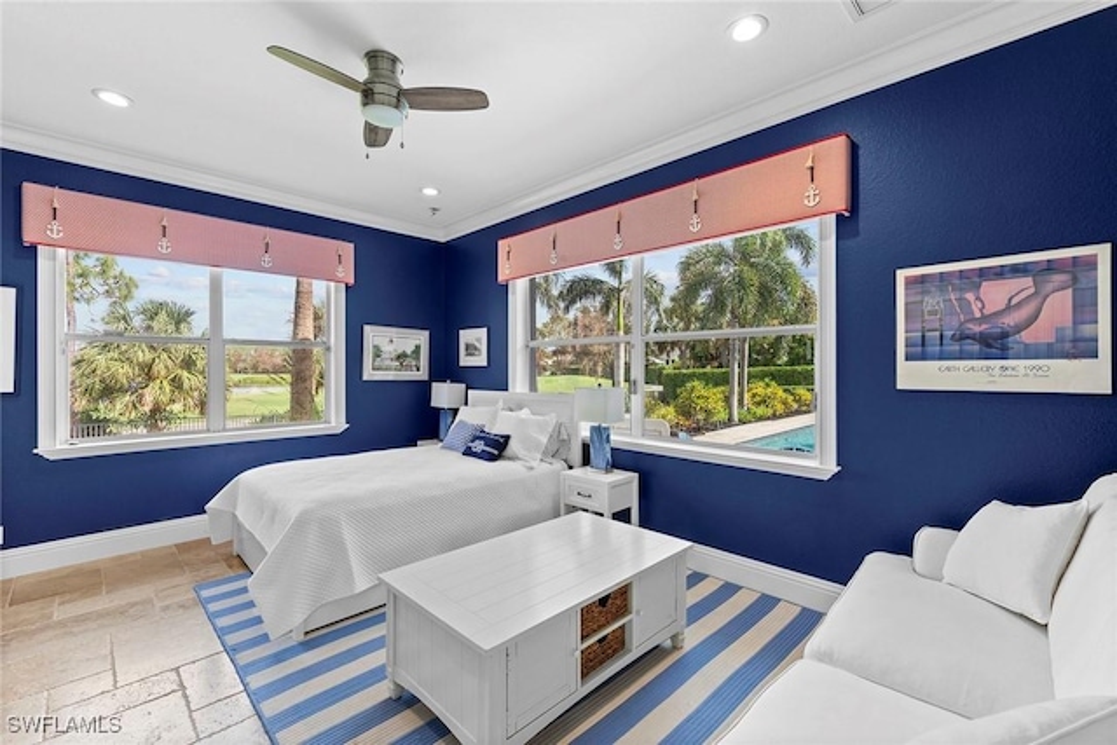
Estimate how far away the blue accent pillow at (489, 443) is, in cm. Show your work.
Edges: (466, 444), (505, 450)
Physical span ~ 29.0 cm
Span in pixels = sqrt((505 - 466)**2 + (450 - 444)**2) = 39 px
Focal length ~ 480 px
Depth = focal length * physical span / span in pixels = 480 * 29.0 / 39 = 356.9 cm
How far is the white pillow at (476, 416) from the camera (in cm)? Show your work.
Edges: (457, 411), (495, 419)
Physical span ~ 31.8 cm
Span in pixels = sqrt((495 - 457)**2 + (419 - 411)**2) = 39 px
Depth = focal length * physical span / span in pixels = 480 * 31.8 / 39 = 391.4 cm
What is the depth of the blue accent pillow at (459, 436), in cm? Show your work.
Edges: (440, 446), (484, 426)
Physical span ~ 38.1 cm
Span in pixels = sqrt((484 - 440)**2 + (446 - 426)**2) = 48 px
Depth = focal length * physical span / span in pixels = 480 * 38.1 / 48 = 381.0 cm
